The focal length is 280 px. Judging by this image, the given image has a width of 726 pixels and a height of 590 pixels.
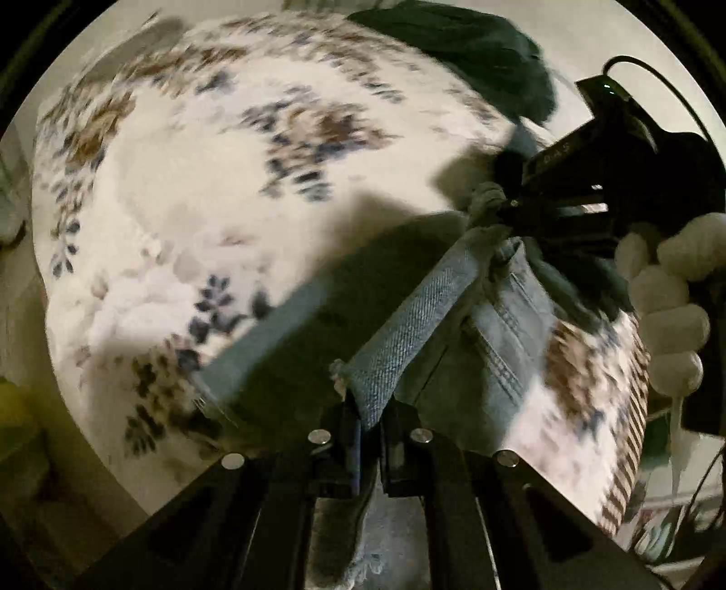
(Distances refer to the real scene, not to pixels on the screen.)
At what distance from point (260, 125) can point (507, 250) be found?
375 millimetres

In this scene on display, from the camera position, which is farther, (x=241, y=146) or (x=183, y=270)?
(x=241, y=146)

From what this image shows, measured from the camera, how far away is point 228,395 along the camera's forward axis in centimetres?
21.9

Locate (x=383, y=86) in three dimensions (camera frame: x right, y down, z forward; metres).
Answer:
(0.046, -0.512, 0.496)

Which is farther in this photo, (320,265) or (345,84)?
(345,84)

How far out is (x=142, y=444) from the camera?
0.568 feet

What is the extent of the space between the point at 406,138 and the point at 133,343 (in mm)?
500

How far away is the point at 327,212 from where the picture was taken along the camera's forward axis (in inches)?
12.20

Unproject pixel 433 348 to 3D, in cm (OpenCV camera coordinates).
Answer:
(5.9, 3.5, 22.6)

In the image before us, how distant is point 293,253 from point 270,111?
276 mm

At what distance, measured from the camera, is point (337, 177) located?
33.4 centimetres

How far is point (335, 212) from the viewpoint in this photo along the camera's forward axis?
0.313 metres

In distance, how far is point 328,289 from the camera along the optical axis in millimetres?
276

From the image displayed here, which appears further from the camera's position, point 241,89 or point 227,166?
point 241,89

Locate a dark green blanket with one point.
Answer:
[458,50]

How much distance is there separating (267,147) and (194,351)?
0.278 metres

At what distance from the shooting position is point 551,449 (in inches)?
11.41

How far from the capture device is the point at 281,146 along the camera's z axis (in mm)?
325

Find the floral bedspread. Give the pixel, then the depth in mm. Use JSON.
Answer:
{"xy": [191, 173], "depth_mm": 272}
